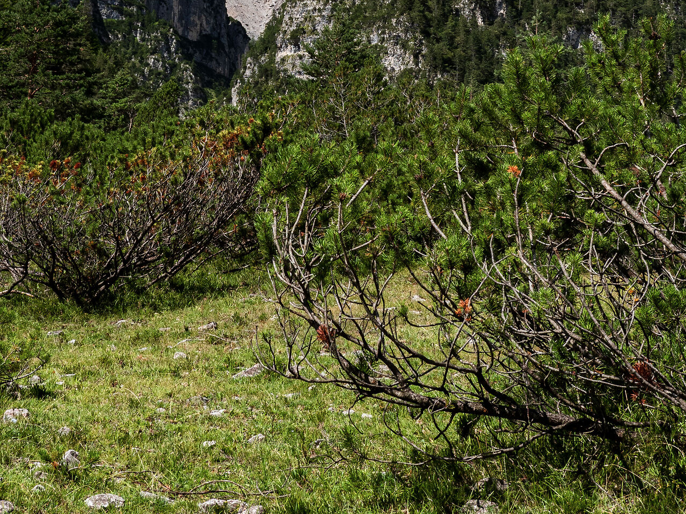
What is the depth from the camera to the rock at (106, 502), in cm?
623.1
